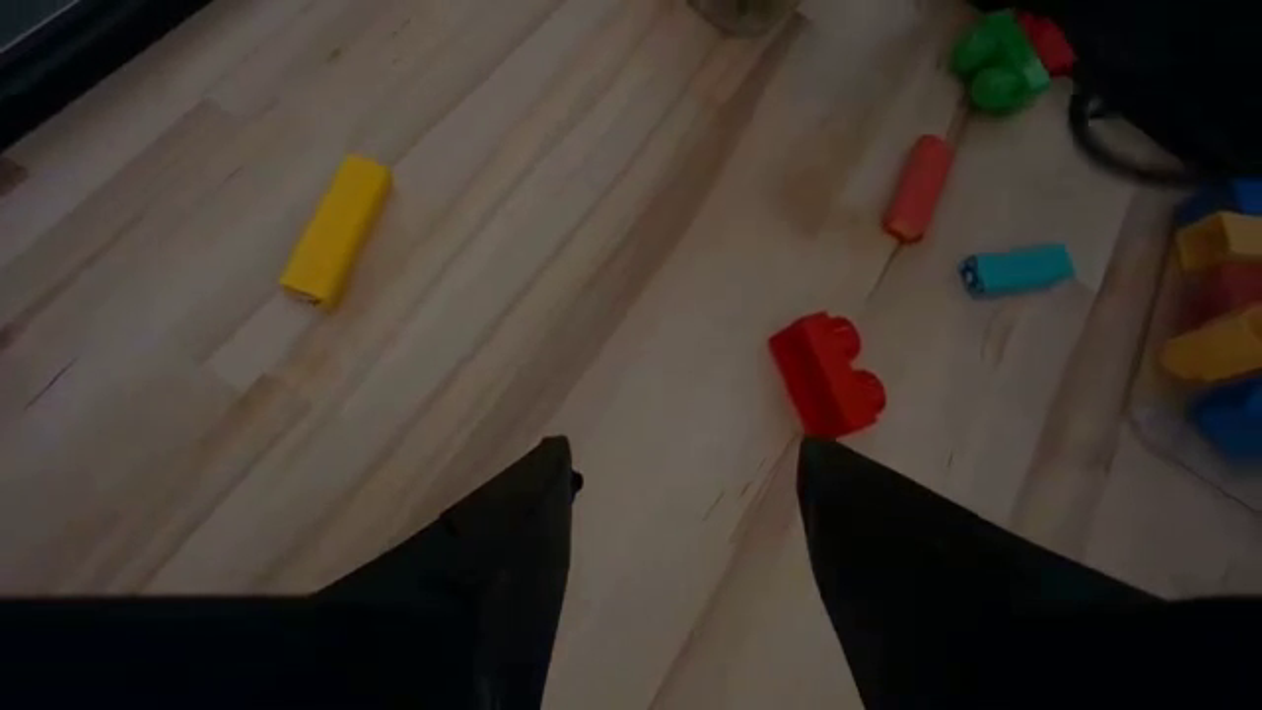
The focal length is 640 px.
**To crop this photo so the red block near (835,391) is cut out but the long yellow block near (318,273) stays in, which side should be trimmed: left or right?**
right

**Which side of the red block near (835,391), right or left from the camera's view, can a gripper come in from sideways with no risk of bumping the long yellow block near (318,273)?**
right

